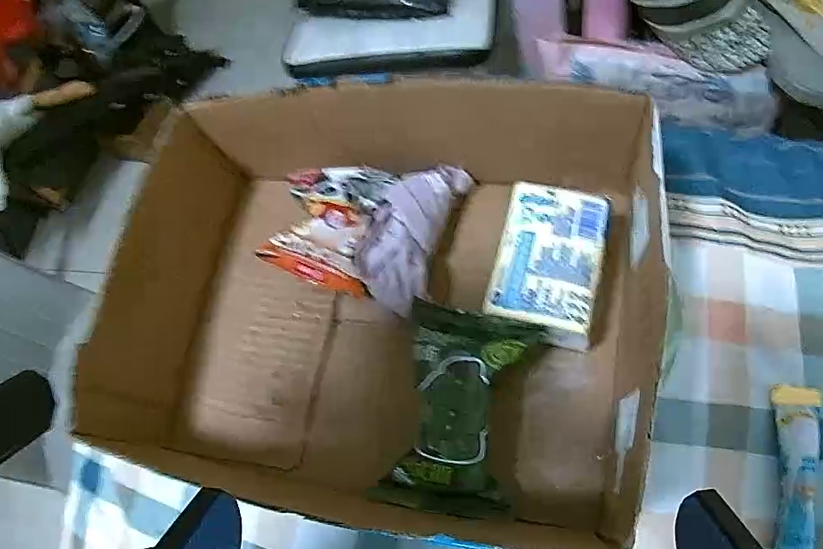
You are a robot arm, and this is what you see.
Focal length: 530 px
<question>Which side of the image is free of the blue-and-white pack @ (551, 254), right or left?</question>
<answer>left</answer>
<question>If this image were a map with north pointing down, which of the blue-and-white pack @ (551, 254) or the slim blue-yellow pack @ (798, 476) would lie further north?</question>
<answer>the slim blue-yellow pack</answer>
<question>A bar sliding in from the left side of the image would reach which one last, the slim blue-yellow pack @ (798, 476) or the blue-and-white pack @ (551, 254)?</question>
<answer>the slim blue-yellow pack</answer>
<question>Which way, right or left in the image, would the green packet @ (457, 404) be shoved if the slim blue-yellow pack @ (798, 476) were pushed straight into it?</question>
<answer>left</answer>
